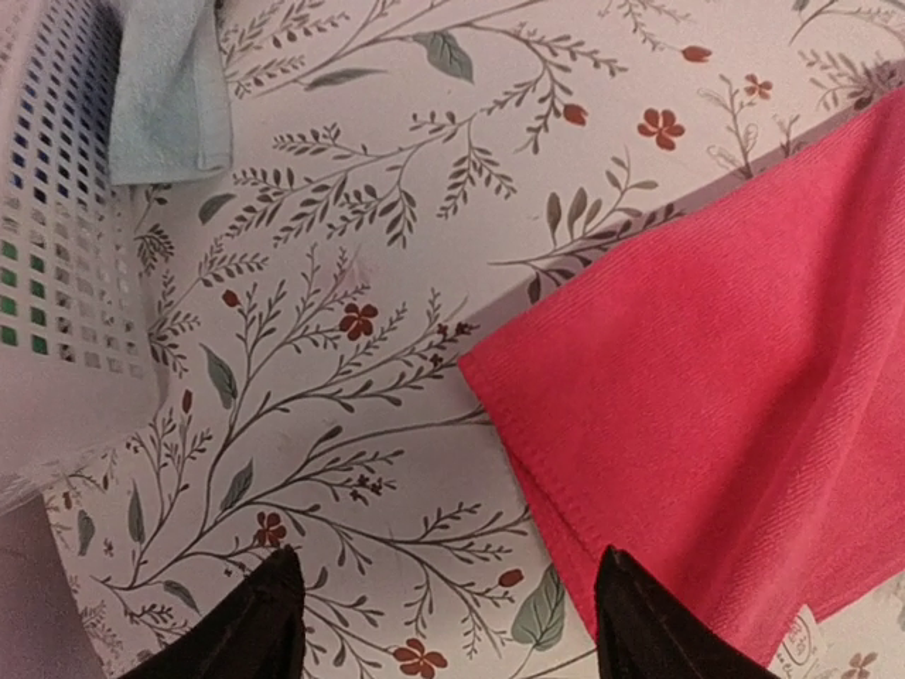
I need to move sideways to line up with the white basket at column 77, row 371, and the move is 13cm left.
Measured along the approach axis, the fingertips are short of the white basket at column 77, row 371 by 5cm.
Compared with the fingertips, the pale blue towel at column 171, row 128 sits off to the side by 13cm left.
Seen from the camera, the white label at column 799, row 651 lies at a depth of 11cm.
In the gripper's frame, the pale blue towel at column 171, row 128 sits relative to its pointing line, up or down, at 9cm up.
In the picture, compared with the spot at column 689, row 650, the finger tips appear higher.
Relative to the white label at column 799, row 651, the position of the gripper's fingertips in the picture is higher.
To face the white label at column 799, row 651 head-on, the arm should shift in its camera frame down.
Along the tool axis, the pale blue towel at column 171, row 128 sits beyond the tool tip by 15cm.
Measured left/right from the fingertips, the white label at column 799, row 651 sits 12cm right.
